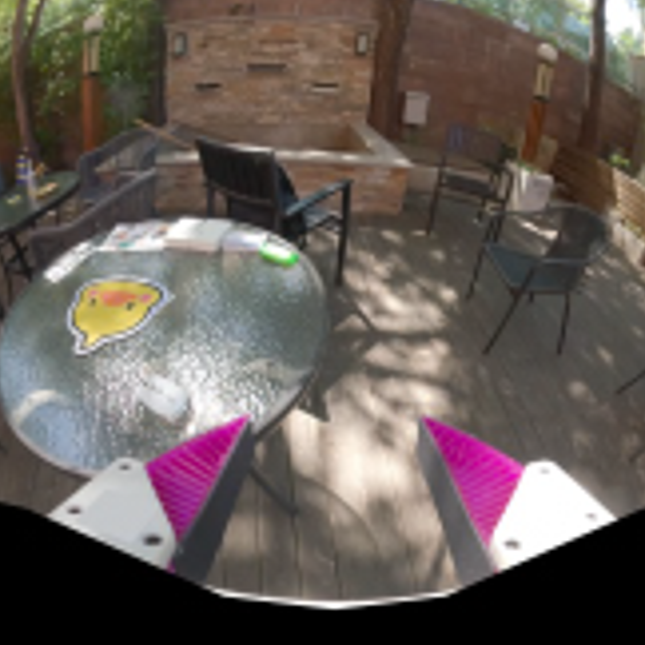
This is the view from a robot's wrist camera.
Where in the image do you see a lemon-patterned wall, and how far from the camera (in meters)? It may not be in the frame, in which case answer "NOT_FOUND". NOT_FOUND
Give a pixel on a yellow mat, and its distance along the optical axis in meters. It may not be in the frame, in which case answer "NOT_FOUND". 117,312, 0.63 meters
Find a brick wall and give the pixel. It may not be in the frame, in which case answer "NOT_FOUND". 288,49
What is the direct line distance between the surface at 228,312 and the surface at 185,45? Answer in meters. about 4.27 meters
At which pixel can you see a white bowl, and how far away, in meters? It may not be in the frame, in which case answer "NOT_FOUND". NOT_FOUND
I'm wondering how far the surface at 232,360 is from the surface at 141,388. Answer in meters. about 0.17 meters
